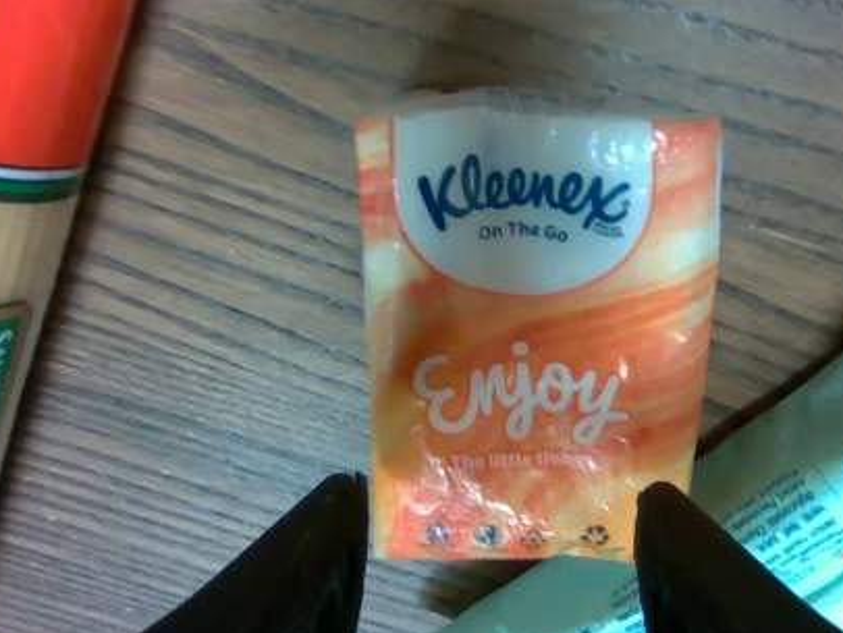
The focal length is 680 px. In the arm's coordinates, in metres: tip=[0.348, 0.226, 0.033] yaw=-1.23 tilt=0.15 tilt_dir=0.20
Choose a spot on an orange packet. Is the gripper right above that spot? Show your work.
Orange packet: at (542, 204)
Going straight down, the gripper lands at: (501, 514)
Gap right in the image ≈ 0.006 m
Gap up in the image ≈ 0.044 m
Image right, in the arm's axes = (cos(yaw), sin(yaw)) = (cos(-1.23), sin(-1.23)) = (0.334, -0.942)
Image up, in the arm's axes = (-sin(yaw), cos(yaw)) = (0.942, 0.334)
Move = gap right * image right + gap up * image up = 0.006 * (0.334, -0.942) + 0.044 * (0.942, 0.334) = (0.043, 0.009) m
Goal = tip + move = (0.348, 0.226) + (0.043, 0.009) = (0.391, 0.235) m
Length of the move = sqrt(0.043^2 + 0.009^2) = 0.044 m
Lined up (within 0.02 m)? 0.044 >= 0.02, so no
